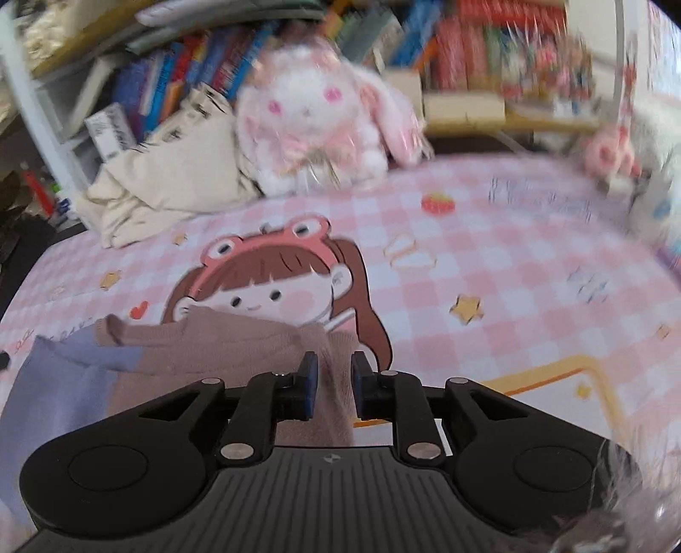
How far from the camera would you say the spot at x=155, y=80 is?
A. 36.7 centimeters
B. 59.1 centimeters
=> A
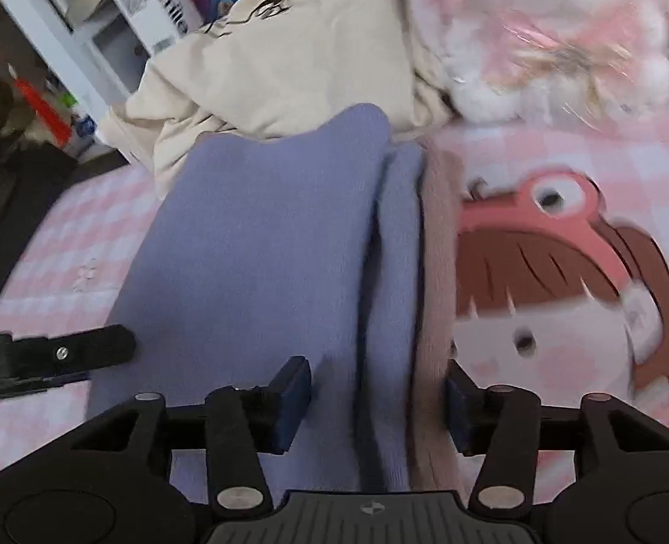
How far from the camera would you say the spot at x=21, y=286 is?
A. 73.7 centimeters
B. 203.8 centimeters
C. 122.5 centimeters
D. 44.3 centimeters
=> D
